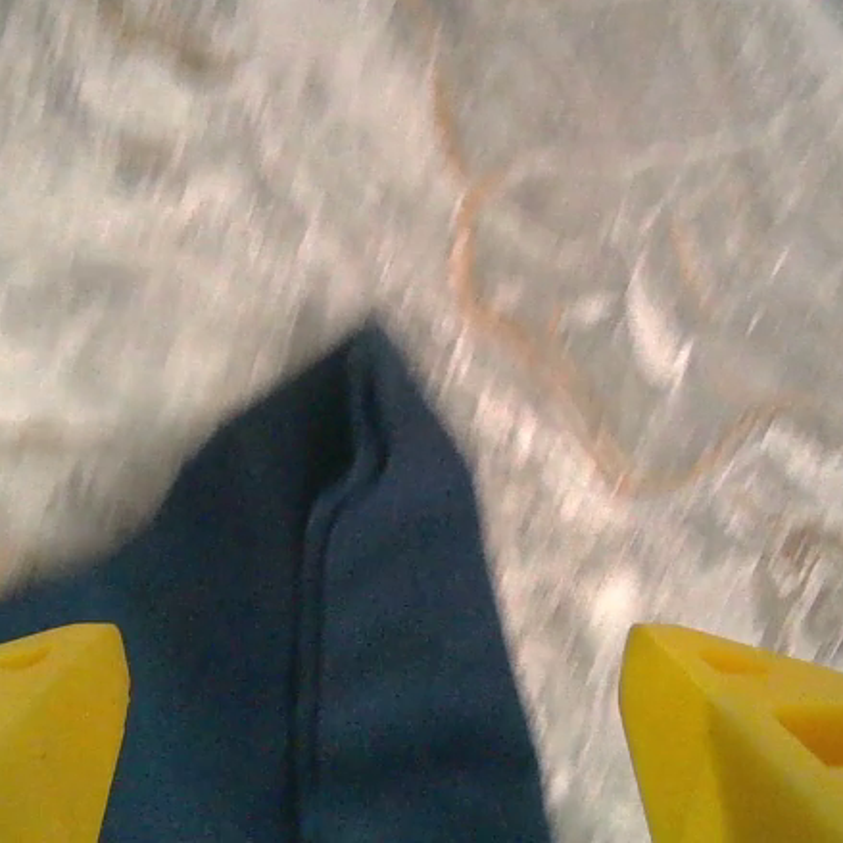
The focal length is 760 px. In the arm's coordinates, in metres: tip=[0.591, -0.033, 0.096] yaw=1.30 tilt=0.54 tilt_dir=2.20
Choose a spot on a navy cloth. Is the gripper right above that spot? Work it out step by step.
Navy cloth: pixel (300, 603)
Going straight down, the gripper lands at: (260, 541)
Gap right in the image ≈ 0.008 m
Gap up in the image ≈ -0.014 m
Image right, in the arm's axes = (cos(yaw), sin(yaw)) = (cos(1.30), sin(1.30)) = (0.267, 0.964)
Image up, in the arm's axes = (-sin(yaw), cos(yaw)) = (-0.964, 0.267)
Move = gap right × image right + gap up × image up = 0.008 × (0.267, 0.964) + (-0.014) × (-0.964, 0.267) = (0.016, 0.004) m
Goal = tip + move = (0.591, -0.033) + (0.016, 0.004) = (0.607, -0.029) m
Length of the move = √(0.016² + 0.004²) = 0.016 m
Lined up (within 0.02 m)? 0.016 < 0.02, so yes
